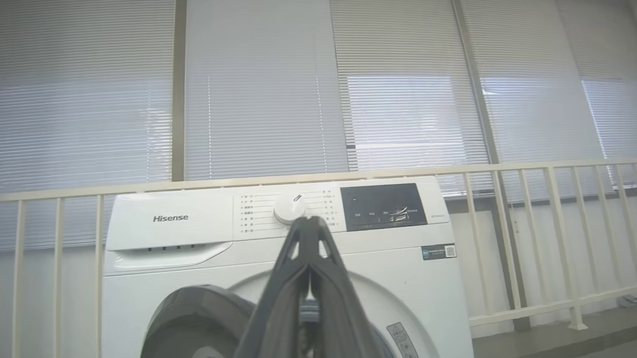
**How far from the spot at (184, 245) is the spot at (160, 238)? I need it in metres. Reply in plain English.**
About 0.035 m apart.

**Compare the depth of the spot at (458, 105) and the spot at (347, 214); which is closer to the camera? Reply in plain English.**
The spot at (347, 214) is nearer the lens.

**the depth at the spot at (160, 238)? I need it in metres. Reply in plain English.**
0.379 m from the camera.

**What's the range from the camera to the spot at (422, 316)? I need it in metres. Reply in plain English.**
That's 0.410 m.

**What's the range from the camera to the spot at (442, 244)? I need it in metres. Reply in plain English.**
Roughly 0.437 m.

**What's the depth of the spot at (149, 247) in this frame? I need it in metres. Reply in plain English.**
Close to 0.374 m.

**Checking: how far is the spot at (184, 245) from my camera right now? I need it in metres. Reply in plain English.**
Its depth is about 0.384 m.

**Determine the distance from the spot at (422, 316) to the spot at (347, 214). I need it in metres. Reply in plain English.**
0.196 m or so.

